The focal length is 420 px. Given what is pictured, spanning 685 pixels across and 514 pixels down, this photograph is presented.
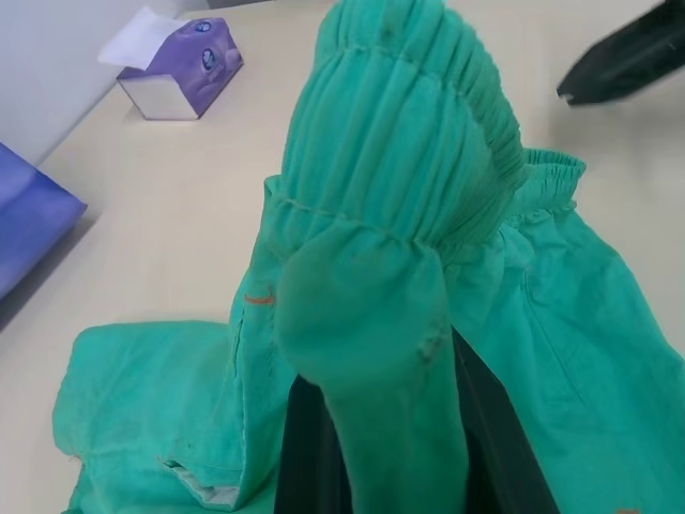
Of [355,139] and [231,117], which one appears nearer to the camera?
[355,139]

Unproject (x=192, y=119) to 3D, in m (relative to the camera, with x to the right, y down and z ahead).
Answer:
(-0.174, -0.162, 0.489)

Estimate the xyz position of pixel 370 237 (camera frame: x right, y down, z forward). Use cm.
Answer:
(0.4, -0.3, 6.4)

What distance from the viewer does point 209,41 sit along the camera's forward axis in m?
0.493

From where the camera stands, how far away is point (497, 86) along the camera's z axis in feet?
0.240

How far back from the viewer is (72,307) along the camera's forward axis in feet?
1.133

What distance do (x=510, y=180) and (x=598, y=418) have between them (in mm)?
123

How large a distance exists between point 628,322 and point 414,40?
0.161 metres

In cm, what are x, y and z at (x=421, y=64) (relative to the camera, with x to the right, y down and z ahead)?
(1.2, -3.0, 6.5)

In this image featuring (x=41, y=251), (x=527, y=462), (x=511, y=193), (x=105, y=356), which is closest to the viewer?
(x=527, y=462)

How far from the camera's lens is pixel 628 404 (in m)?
0.161

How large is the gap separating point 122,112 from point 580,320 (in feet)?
1.912

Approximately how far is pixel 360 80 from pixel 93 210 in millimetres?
443

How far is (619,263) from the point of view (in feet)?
0.582

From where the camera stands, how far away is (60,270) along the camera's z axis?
0.380 meters

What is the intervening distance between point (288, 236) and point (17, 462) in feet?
1.013

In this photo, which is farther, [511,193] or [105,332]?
[105,332]

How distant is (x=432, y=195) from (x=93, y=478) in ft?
0.716

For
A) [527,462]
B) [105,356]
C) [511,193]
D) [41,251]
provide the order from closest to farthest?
[527,462] → [511,193] → [105,356] → [41,251]

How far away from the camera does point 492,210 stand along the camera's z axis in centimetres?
9.6

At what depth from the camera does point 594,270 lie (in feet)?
0.584

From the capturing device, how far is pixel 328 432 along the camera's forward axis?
0.199ft

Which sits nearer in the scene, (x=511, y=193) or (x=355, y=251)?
(x=355, y=251)
